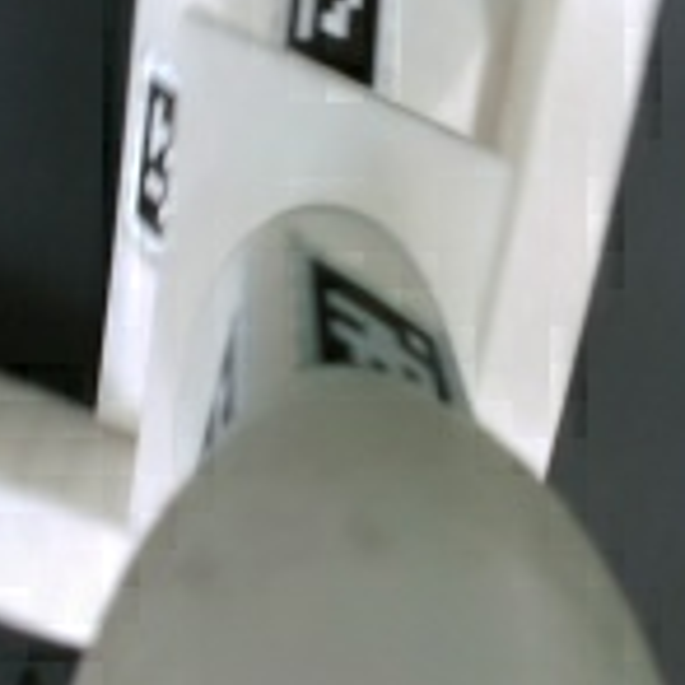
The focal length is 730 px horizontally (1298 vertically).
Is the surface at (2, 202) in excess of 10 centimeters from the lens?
Yes.
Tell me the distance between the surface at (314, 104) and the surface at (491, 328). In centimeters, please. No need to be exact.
6 centimeters.
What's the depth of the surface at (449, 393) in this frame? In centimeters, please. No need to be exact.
10 centimeters.
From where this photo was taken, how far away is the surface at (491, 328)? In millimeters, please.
166 millimeters.
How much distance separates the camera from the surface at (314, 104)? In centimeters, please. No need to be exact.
12 centimeters.
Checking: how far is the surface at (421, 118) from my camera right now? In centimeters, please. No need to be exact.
12 centimeters.
